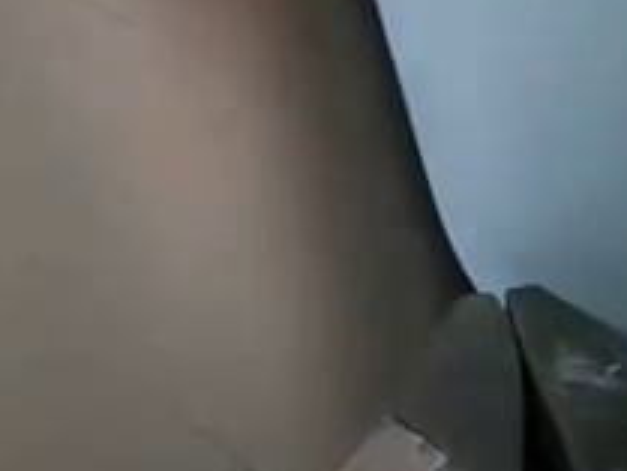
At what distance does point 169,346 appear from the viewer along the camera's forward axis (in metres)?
0.152

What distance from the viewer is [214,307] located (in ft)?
0.505

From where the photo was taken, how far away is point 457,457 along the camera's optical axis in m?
0.069

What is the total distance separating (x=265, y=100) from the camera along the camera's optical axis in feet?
0.550

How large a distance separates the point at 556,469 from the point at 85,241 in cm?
10.2

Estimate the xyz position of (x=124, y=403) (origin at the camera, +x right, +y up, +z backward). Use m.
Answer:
(-0.027, -0.024, -0.148)

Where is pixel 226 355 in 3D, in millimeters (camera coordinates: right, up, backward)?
(-13, -18, -151)

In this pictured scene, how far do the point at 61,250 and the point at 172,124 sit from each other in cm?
2.8

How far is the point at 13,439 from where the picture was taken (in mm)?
146

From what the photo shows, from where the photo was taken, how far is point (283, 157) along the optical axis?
164 millimetres

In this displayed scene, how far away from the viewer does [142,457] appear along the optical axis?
0.145 m

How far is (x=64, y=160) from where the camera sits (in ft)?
0.535

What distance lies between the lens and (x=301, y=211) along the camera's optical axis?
0.526 feet

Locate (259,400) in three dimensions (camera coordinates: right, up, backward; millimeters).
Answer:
(-8, -24, -148)
